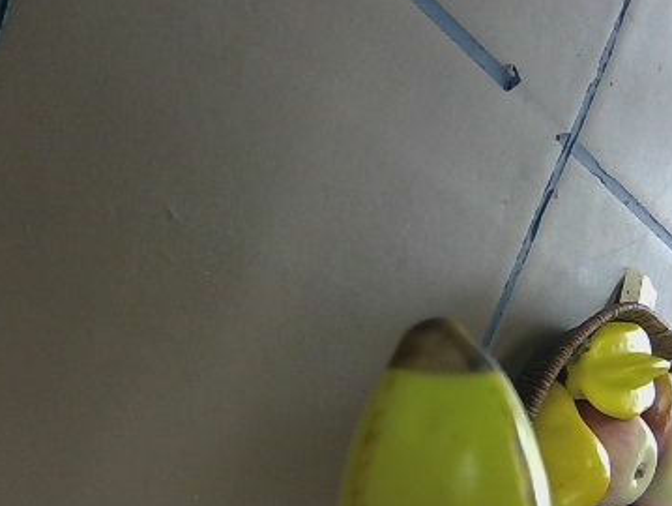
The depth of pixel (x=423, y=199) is 20 inches.
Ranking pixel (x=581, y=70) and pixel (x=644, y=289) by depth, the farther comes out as pixel (x=644, y=289).
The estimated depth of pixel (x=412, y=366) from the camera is 5 inches.
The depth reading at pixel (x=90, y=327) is 15 inches.
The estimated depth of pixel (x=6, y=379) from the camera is 14 inches.
